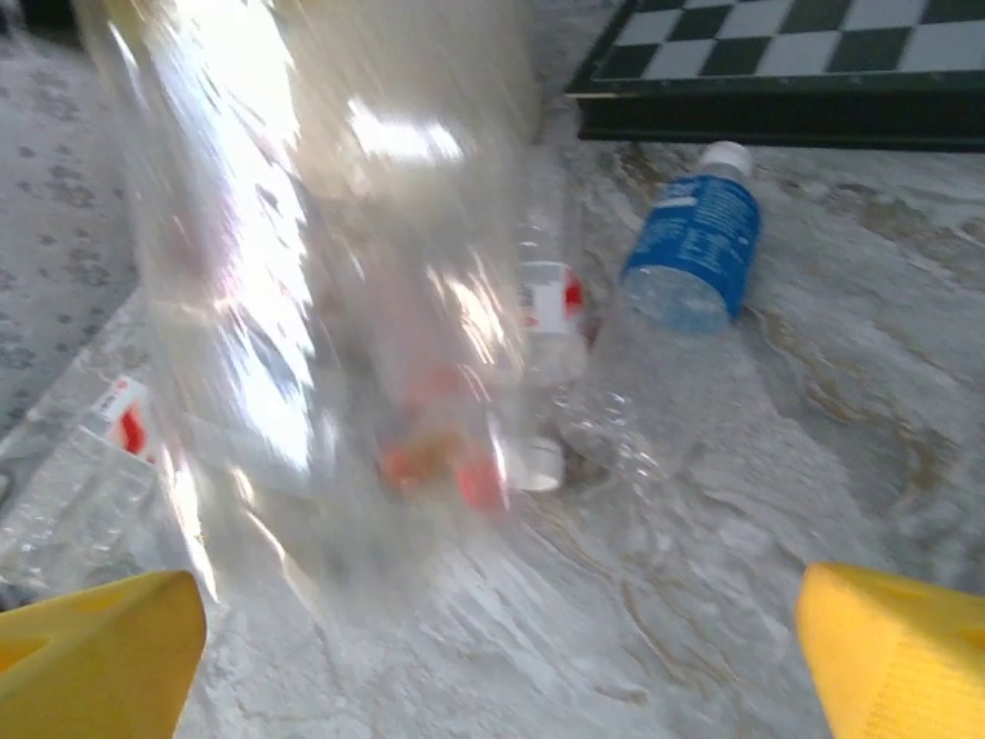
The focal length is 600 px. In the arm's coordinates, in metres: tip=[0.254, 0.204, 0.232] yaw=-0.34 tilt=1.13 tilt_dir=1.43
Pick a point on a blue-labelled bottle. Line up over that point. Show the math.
Blue-labelled bottle: at (691, 233)
Spot straight below the gripper: (697, 734)
Error right in the picture ≈ 0.052 m
Error up in the picture ≈ 0.216 m
Picture right, in the arm's axes = (cos(yaw), sin(yaw)) = (cos(-0.34), sin(-0.34)) = (0.943, -0.333)
Picture up, in the arm's axes = (-sin(yaw), cos(yaw)) = (0.333, 0.943)
Move = error right · picture right + error up · picture up = 0.052 · (0.943, -0.333) + 0.216 · (0.333, 0.943) = (0.121, 0.186) m
Target = tip + move = (0.254, 0.204) + (0.121, 0.186) = (0.375, 0.390) m
Distance to move = √(0.121² + 0.186²) = 0.222 m
Lined up already (within 0.02 m)? 0.222 ≥ 0.02, so no
